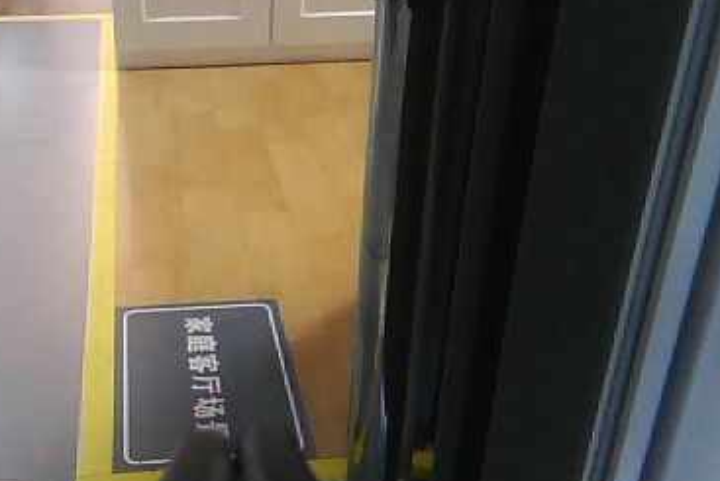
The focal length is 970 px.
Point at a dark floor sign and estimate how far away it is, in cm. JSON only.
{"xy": [203, 368], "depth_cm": 169.3}
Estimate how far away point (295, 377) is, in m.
1.674
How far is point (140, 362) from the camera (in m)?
1.713
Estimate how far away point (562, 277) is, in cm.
30.8
